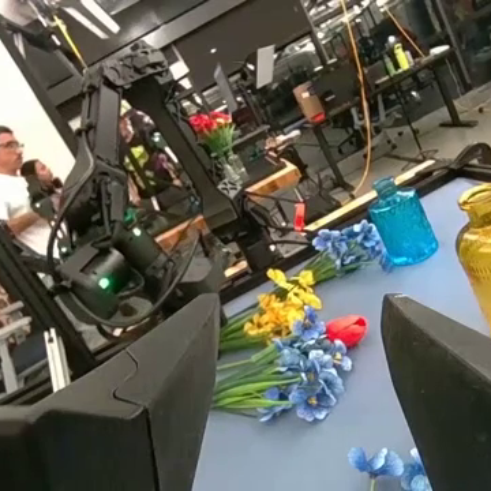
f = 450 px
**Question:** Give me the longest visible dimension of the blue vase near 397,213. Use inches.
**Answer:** 4.5 in

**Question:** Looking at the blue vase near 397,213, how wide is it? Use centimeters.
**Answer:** 6.1 cm

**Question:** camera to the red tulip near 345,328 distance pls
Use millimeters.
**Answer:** 451 mm

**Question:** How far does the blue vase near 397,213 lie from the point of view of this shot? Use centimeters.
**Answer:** 54.2 cm

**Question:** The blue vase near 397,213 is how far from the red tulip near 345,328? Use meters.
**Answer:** 0.171 m

